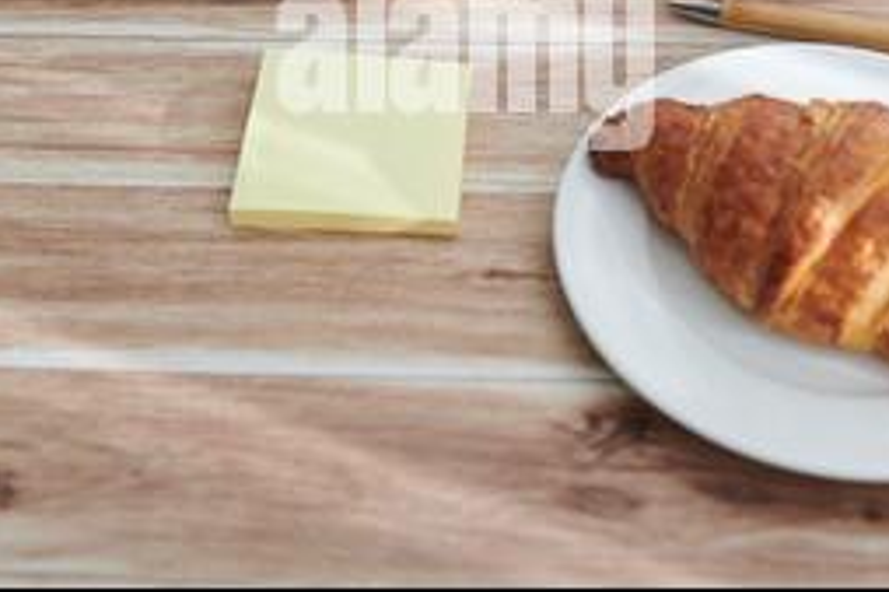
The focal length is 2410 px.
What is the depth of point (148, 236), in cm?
83.9
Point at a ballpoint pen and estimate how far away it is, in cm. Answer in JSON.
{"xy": [859, 33], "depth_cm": 89.6}
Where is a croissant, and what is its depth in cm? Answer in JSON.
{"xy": [838, 232], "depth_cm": 78.1}
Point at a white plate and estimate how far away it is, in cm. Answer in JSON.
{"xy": [841, 383], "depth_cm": 77.6}
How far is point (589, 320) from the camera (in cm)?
79.3
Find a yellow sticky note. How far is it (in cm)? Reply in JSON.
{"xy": [351, 145], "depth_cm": 85.9}
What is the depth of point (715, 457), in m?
0.772
